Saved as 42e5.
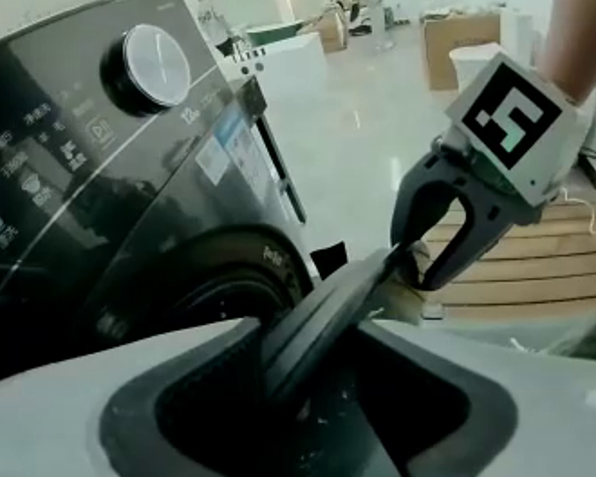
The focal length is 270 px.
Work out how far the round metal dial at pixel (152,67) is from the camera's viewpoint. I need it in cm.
The round metal dial at pixel (152,67) sits 15.2 cm from the camera.
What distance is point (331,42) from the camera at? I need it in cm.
The image puts point (331,42) at a depth of 379.0 cm.
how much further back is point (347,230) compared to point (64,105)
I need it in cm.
The extra depth of point (347,230) over point (64,105) is 136.4 cm.
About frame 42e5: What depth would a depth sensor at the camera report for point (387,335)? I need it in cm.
The distance between the camera and point (387,335) comes out to 8.8 cm.
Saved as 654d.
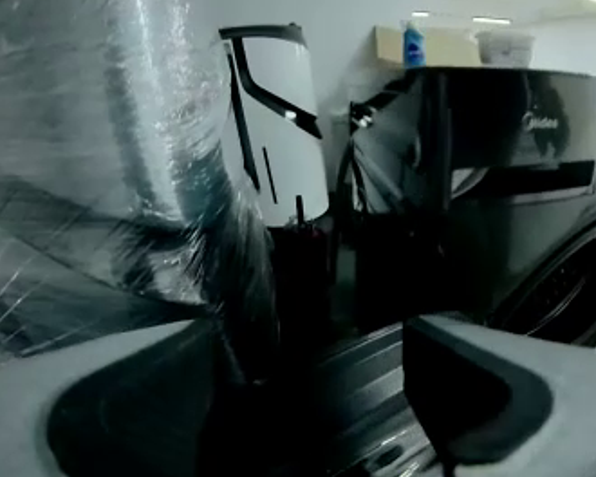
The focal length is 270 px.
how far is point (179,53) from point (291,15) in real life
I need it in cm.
The Euclidean distance from point (291,15) to point (179,53) measures 126.8 cm.
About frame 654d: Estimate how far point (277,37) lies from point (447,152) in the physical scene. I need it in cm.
The Euclidean distance from point (447,152) to point (277,37) measures 95.2 cm.
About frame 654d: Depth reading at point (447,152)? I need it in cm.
In camera coordinates, point (447,152) has a depth of 22.0 cm.
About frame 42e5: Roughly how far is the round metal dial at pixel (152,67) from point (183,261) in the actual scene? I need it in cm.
The vector from the round metal dial at pixel (152,67) to point (183,261) has a length of 14.5 cm.
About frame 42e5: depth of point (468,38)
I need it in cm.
Point (468,38) sits 166.1 cm from the camera.
